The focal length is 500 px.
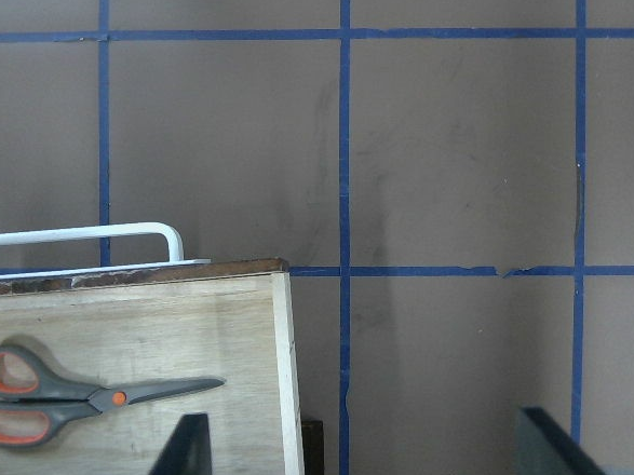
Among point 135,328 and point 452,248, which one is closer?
point 135,328

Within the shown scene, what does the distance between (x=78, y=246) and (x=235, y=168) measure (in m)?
0.180

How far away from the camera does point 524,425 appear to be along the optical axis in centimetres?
13.8

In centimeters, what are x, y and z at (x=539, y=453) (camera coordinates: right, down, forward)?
(5.7, 5.6, 12.8)

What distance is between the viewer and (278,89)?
0.501m

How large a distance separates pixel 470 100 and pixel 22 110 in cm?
45.2

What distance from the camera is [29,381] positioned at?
1.289 ft

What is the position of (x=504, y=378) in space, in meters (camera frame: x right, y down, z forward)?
(0.192, 0.144, 0.508)

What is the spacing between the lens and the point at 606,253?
501 mm

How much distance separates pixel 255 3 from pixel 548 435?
19.05 inches

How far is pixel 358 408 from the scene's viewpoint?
513 mm

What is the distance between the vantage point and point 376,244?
0.505 m

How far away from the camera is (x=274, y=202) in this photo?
1.661 ft

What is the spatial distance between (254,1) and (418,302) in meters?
0.345

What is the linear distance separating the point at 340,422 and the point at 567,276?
275mm

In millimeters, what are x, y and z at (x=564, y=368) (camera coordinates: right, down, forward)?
(253, 134, 506)

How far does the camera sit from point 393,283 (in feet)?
1.662

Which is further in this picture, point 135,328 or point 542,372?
point 542,372

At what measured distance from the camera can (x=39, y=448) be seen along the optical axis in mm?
395

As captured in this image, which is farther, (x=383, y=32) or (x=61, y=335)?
(x=383, y=32)

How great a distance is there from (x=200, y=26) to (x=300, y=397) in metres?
0.389
